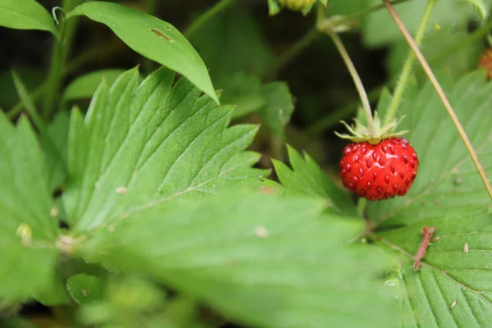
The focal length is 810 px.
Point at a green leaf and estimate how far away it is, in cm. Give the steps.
Position in the image: (151, 149)
Opposite edges: (69, 167), (256, 126)
Size in the image = sqrt((256 - 69)^2 + (167 - 126)^2) = 191 px
True size ≈ 2.8 cm
Distance from the camera = focal length * true size / size in the image = 810 * 2.8 / 191 = 11.9 cm
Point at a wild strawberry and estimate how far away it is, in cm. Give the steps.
Position in the image: (378, 161)
Opposite edges: (356, 120), (396, 195)
Size in the image = sqrt((396 - 356)^2 + (195 - 120)^2) = 85 px
True size ≈ 1.3 cm
Distance from the camera = focal length * true size / size in the image = 810 * 1.3 / 85 = 12.4 cm
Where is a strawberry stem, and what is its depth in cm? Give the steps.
Position in the image: (352, 72)
Opposite edges: (326, 20), (375, 134)
Size in the image = sqrt((375 - 326)^2 + (134 - 20)^2) = 124 px
True size ≈ 2.1 cm
Distance from the camera = focal length * true size / size in the image = 810 * 2.1 / 124 = 13.7 cm
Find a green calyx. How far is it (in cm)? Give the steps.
Position in the image: (366, 134)
Opposite edges: (335, 134), (409, 130)
Size in the image = sqrt((409 - 335)^2 + (134 - 130)^2) = 74 px
True size ≈ 1.2 cm
Distance from the camera = focal length * true size / size in the image = 810 * 1.2 / 74 = 13.1 cm
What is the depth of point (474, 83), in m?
0.149
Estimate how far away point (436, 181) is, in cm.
14.4
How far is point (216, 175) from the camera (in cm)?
12.4
